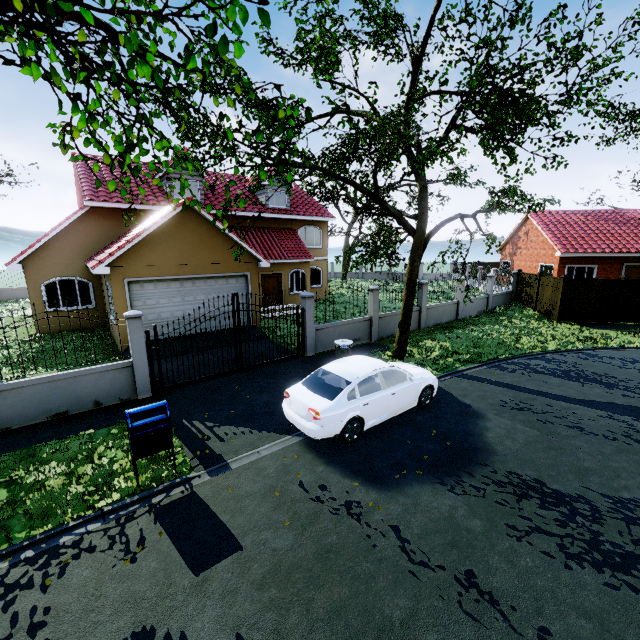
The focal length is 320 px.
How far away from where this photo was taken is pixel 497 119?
10391 mm

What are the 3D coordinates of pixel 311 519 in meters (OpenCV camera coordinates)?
(-0.14, 3.23, 5.18)

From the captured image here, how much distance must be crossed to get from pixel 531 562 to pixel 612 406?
6775 millimetres

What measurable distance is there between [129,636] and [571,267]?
2845cm

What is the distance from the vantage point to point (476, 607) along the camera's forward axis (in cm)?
389

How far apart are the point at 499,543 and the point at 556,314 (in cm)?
1766

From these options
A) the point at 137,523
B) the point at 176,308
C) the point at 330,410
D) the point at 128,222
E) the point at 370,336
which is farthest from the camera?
the point at 128,222

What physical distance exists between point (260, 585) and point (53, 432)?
21.1 ft

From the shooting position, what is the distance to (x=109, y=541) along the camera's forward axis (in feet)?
15.8

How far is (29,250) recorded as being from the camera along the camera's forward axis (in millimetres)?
14609

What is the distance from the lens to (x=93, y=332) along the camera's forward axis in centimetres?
1600

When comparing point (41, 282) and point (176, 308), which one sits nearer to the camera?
point (176, 308)

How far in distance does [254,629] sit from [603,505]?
230 inches

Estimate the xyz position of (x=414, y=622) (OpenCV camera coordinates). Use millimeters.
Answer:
(1105, 3536, 3740)

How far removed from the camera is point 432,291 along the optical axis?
30656 millimetres

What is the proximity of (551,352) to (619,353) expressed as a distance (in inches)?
107

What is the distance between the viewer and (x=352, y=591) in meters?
4.08

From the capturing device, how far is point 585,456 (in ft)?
22.0

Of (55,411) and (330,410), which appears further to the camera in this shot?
(55,411)

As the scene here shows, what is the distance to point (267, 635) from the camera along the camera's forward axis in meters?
3.62

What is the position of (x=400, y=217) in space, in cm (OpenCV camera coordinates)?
(298, -380, 1185)

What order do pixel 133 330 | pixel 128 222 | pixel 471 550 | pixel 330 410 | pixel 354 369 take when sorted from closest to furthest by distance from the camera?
pixel 471 550 → pixel 330 410 → pixel 354 369 → pixel 133 330 → pixel 128 222

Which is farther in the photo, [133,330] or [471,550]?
[133,330]
